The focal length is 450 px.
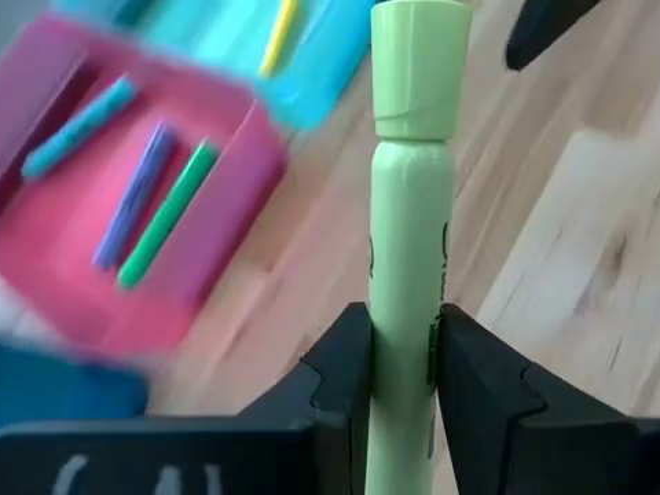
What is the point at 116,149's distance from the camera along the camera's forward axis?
0.40 meters

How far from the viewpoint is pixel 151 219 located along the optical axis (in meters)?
0.36

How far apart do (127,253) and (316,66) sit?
0.657 ft

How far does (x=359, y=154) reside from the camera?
12.29 inches

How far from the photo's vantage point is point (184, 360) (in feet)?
1.02

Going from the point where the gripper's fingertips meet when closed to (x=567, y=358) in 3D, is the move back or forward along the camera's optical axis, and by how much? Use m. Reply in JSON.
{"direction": "forward", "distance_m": 0.118}

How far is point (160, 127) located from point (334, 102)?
0.464 ft

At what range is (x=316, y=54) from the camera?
0.28 metres

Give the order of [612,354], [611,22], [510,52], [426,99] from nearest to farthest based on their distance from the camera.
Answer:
[426,99], [510,52], [612,354], [611,22]

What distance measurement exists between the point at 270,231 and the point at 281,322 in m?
0.07

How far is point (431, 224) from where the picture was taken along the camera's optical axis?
8.1 cm

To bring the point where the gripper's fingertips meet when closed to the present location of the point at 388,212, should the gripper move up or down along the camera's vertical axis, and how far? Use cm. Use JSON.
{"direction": "up", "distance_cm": 2.6}

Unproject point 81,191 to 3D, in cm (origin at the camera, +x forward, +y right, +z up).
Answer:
(39.6, -21.0, 4.7)

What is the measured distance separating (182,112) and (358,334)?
1.147 feet

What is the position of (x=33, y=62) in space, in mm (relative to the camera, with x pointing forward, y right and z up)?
(397, -250, 157)

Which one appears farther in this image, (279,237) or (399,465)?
(279,237)

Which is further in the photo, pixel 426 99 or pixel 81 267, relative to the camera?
pixel 81 267

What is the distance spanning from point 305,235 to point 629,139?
20.9cm

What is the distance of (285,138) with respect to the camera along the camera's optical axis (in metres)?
0.34

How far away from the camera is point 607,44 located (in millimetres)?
272

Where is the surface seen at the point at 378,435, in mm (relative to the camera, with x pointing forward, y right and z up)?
(93, 10, -40)

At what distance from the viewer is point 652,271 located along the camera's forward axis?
224 millimetres

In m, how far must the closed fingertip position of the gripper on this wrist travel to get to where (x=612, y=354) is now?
0.17

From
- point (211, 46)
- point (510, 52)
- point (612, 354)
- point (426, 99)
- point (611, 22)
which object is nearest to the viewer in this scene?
point (426, 99)

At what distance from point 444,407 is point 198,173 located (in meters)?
0.29

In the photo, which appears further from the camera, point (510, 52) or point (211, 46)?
point (211, 46)

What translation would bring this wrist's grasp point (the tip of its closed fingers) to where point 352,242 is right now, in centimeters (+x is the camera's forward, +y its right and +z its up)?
(18.5, -0.4, 2.3)
